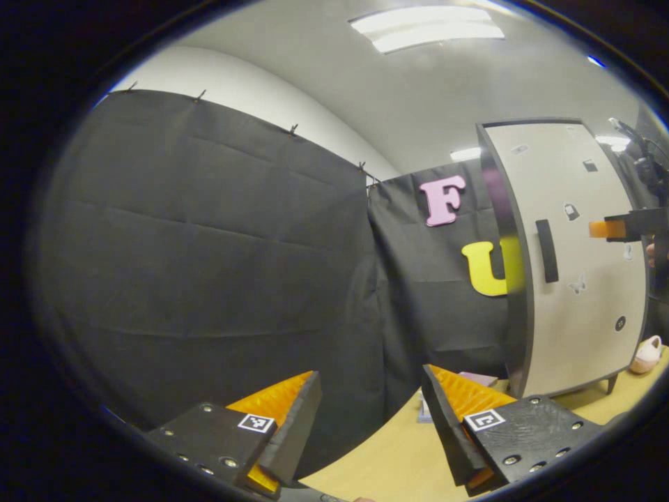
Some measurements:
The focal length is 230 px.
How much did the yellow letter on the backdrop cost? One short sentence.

I can't tell its price from a photo.

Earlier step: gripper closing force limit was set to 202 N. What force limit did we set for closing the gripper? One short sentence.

The closing force limit was set to 202 N.

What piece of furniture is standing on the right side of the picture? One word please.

Cabinet

The handle at (546, 251) and pixel (380, 371): distance, in centimetres? Roughly is fine. Spell it out.

One hundred one centimetres.

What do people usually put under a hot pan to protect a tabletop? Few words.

A trivet or heat-proof mat

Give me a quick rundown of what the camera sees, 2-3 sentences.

A fisheye view shows two black and orange gripper fingers with printed markers pointing in from the bottom, above a light wood-look surface. Black fabric covers the walls behind, with a pink letter F and a yellow letter U on it. A pale cabinet with a dark handle stands on the right, and ceiling lights are on overhead.

